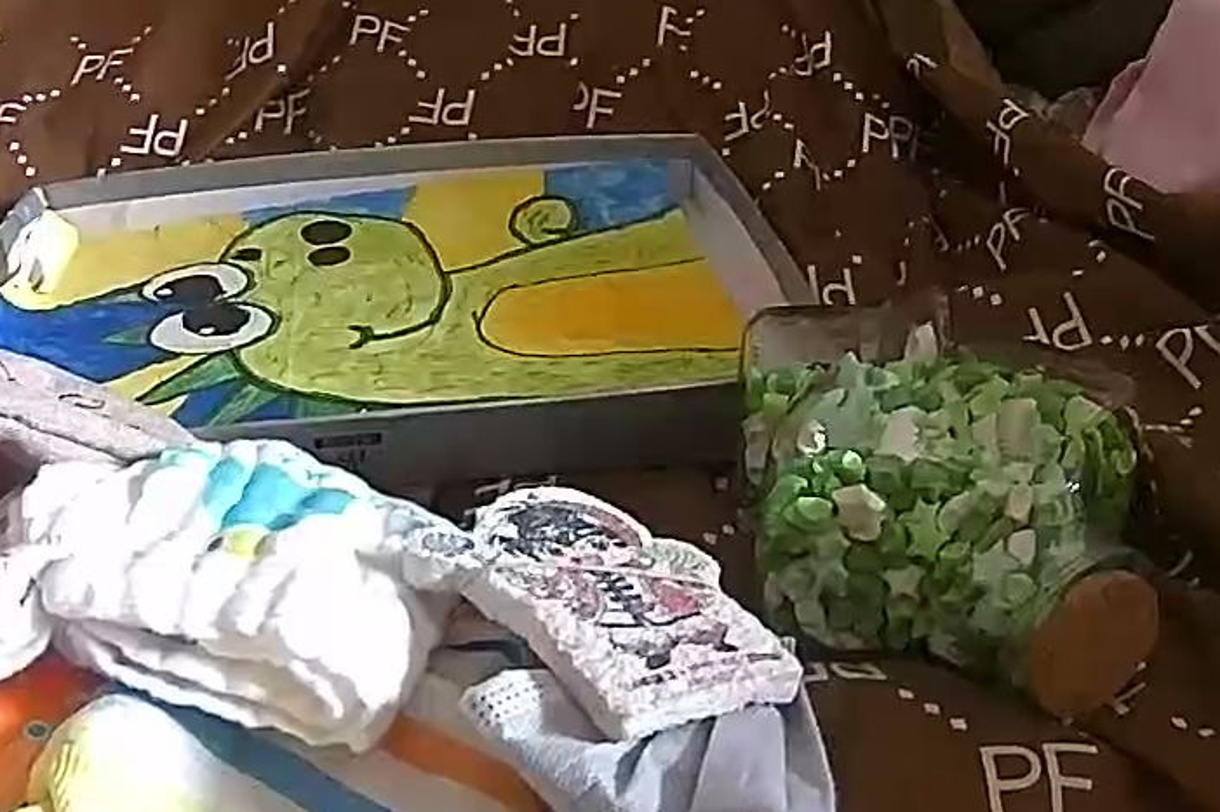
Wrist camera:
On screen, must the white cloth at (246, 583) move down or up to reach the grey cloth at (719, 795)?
Down.
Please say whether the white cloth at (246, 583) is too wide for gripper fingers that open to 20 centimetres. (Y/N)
N.
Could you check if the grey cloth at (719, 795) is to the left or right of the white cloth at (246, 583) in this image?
Right.
